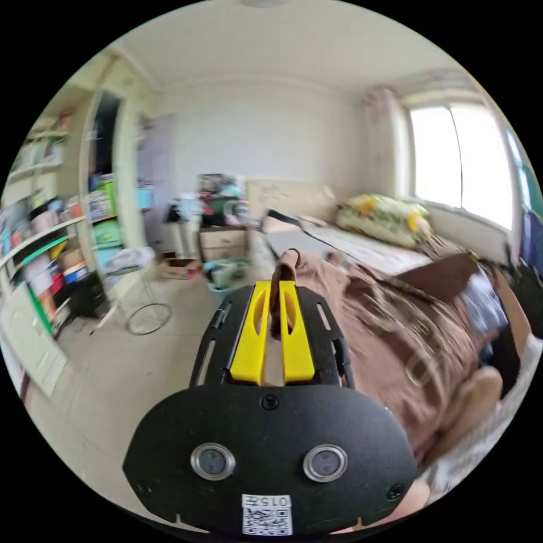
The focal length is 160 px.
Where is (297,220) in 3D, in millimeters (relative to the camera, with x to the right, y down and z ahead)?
(293, -576, 1728)

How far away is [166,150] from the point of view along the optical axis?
1506 millimetres

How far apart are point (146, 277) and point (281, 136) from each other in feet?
8.496

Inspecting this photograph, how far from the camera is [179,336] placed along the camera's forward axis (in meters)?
0.885

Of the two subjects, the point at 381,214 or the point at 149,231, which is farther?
the point at 149,231

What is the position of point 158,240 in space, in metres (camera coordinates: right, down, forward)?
(-1.654, -0.458, 1.956)

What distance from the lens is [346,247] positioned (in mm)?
1120

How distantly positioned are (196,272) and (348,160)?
106.44 inches

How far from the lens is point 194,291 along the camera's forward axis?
1386 millimetres

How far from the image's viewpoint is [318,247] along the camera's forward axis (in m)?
1.064

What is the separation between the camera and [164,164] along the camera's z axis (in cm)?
157.6

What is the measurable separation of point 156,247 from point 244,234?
4.713ft

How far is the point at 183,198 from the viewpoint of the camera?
1.462 meters

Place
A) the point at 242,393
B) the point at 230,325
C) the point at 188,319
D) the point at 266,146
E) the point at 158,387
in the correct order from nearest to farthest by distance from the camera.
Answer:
the point at 242,393 → the point at 230,325 → the point at 158,387 → the point at 188,319 → the point at 266,146

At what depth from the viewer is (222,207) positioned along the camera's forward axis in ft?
5.636

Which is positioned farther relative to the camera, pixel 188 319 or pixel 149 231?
pixel 149 231

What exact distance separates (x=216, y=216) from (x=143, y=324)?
1.316 m

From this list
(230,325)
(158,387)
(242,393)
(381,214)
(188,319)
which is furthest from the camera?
(381,214)

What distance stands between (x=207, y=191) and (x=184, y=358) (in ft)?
6.184

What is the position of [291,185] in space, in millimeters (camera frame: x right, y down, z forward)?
(272, -1191, 2023)

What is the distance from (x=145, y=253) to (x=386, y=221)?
2.014 meters

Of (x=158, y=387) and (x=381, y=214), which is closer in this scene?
(x=158, y=387)

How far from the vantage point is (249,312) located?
91 millimetres
